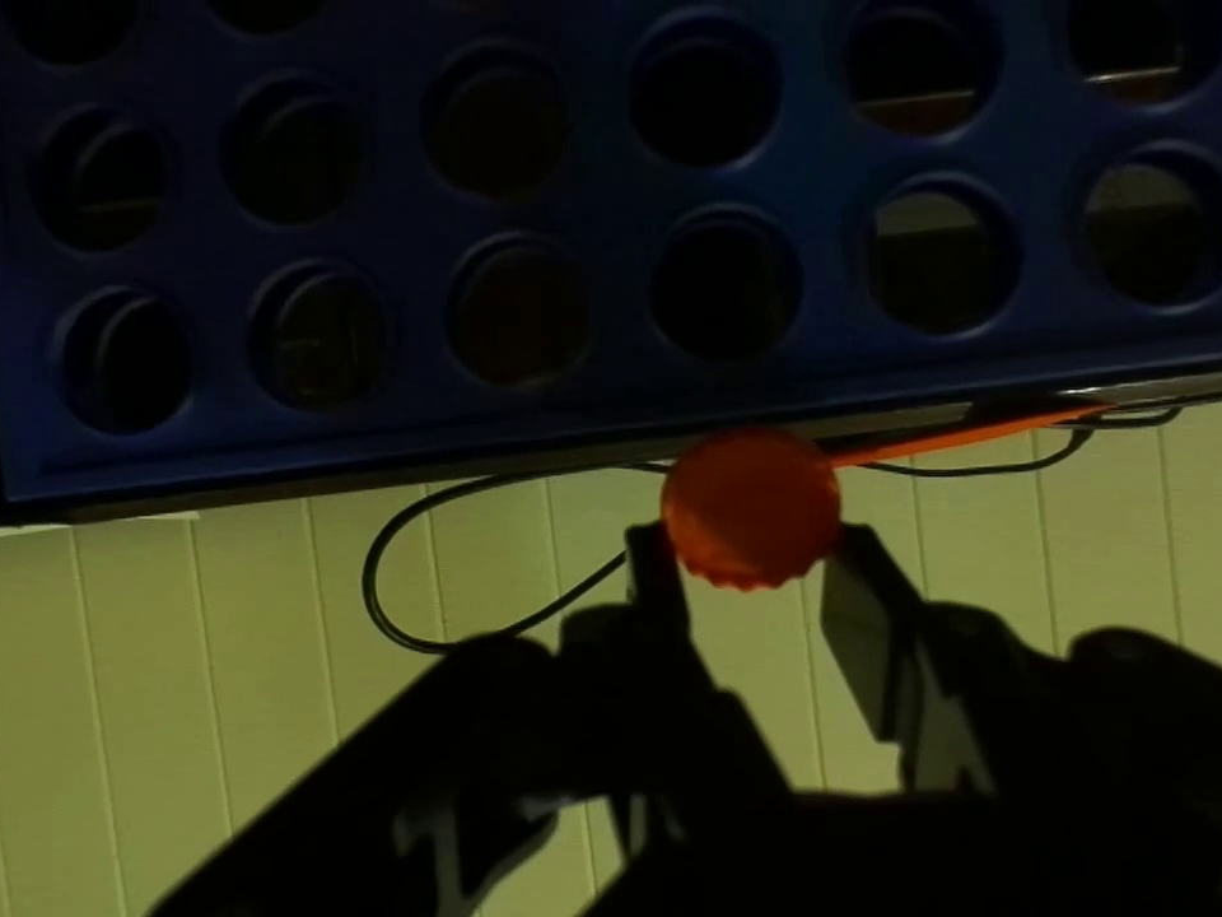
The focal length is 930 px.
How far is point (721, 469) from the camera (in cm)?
15.8
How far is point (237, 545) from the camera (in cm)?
64.5
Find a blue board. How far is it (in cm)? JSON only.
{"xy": [386, 231], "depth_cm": 15.7}
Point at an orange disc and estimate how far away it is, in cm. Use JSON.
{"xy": [749, 494], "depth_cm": 15.9}
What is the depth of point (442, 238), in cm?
15.6
